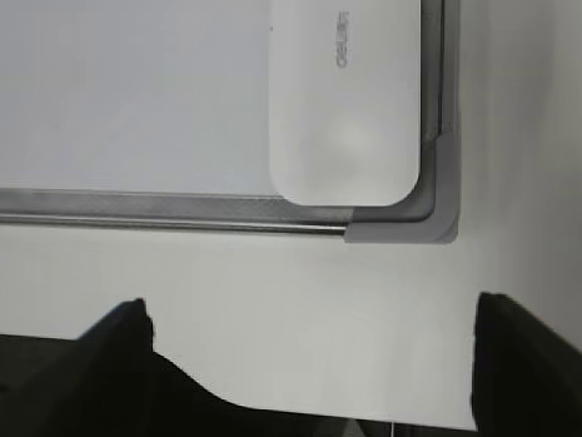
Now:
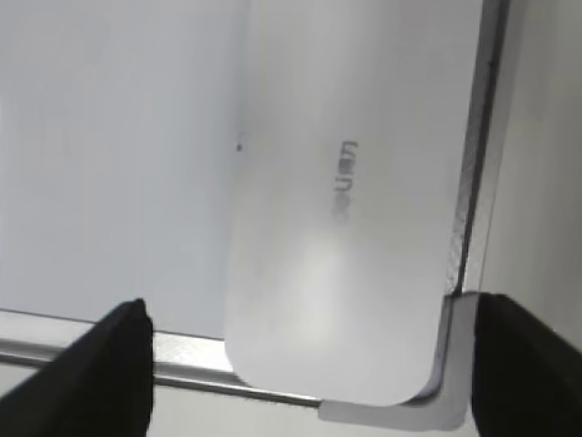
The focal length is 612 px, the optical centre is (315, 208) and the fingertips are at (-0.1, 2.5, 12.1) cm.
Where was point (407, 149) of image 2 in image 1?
[384, 10]
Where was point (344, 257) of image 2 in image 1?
[347, 94]
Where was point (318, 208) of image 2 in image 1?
[325, 59]
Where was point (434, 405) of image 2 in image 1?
[430, 222]
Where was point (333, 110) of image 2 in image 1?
out of view
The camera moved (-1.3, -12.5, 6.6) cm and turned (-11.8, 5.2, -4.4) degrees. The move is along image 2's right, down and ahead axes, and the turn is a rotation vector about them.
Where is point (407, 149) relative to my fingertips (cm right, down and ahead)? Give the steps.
Match in image 1: (384, 10)
Lens distortion: small
With the camera's turn undone = (384, 10) rotated by (11.8, -5.2, 4.4) degrees = (353, -135)
Disparity in y = -135 - 149 = -284 px
Pixels from centre = -135 - 208 = -343 px
Depth = (focal length × move down - pixels from centre × move ahead) / disparity = (612 × (-12.5) - (-343) × 6.6) / (-284) = (-7650 - (-2263.8)) / (-284) = -5386.2 / (-284) = 19.0 cm
Right of the camera = (x - centre x) × depth / focal length = (407 - 315) × 19.0 / 612 = 2.9 cm
Down from the camera = (y - centre y) × depth / focal length = (149 - 208) × 19.0 / 612 = -1.8 cm
Offset = (right, down, depth) - fingertips = (2.9, -1.8, 19.0) - (-0.1, 2.5, 12.1) = (3.0, -4.3, 6.9) cm
Between the fingers? no
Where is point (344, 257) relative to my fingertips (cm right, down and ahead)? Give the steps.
Match in image 1: (347, 94)
Lens distortion: small
With the camera's turn undone = (347, 94) rotated by (11.8, -5.2, 4.4) degrees = (306, -42)
Disparity in y = -42 - 257 = -299 px
Pixels from centre = -42 - 208 = -250 px
Depth = (focal length × move down - pixels from centre × move ahead) / disparity = (612 × (-12.5) - (-250) × 6.6) / (-299) = (-7650 - (-1650)) / (-299) = -6000 / (-299) = 20.1 cm
Right of the camera = (x - centre x) × depth / focal length = (344 - 315) × 20.1 / 612 = 1.0 cm
Down from the camera = (y - centre y) × depth / focal length = (257 - 208) × 20.1 / 612 = 1.6 cm
Offset = (right, down, depth) - fingertips = (1.0, 1.6, 20.1) - (-0.1, 2.5, 12.1) = (1.1, -0.9, 8.0) cm
Between the fingers? no
